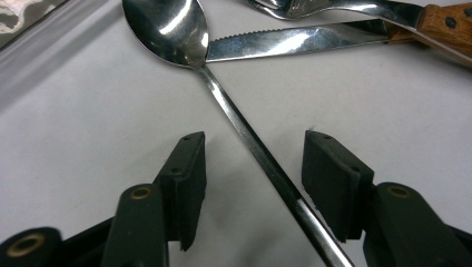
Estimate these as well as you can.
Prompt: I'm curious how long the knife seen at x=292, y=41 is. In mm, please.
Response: I make the knife seen at x=292, y=41 about 96 millimeters.

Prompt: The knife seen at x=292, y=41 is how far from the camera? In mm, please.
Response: Somewhere near 123 millimeters.

